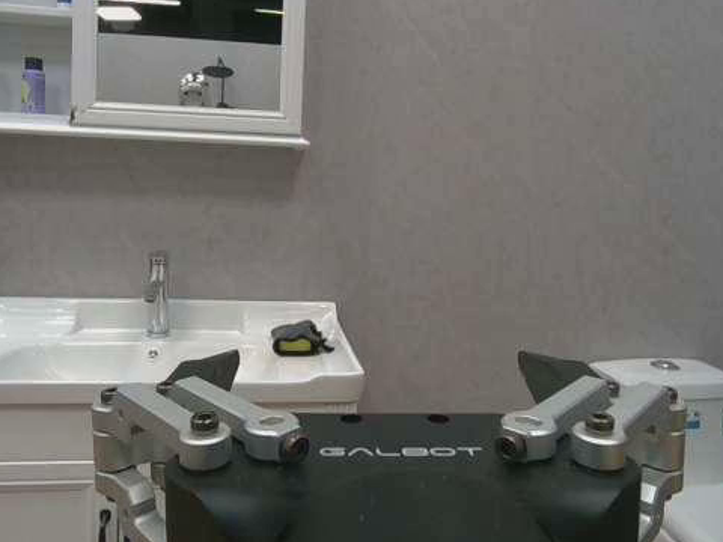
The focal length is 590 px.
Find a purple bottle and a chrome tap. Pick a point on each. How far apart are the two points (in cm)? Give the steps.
Purple bottle: pixel (32, 91), depth ≈ 122.3 cm
Chrome tap: pixel (155, 289), depth ≈ 127.4 cm
Difference across the image ≈ 48.5 cm
Depth difference = 127.4 - 122.3 = 5.1 cm
Total distance = √(difference across the image² + depth difference²) = √(48.5² + 5.1²) = 48.8 cm
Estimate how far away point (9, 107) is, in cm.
129.2
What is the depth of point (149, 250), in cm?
136.0
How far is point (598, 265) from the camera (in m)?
1.538
